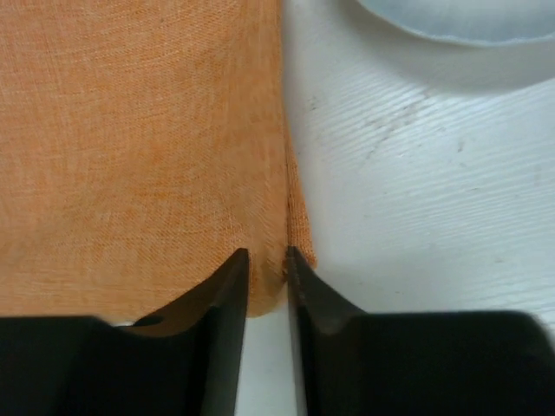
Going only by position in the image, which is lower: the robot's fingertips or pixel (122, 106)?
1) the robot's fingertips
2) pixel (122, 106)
1) the robot's fingertips

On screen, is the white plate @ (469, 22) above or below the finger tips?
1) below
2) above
2) above

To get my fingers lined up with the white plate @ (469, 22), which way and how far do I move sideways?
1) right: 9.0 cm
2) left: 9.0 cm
1) right: 9.0 cm

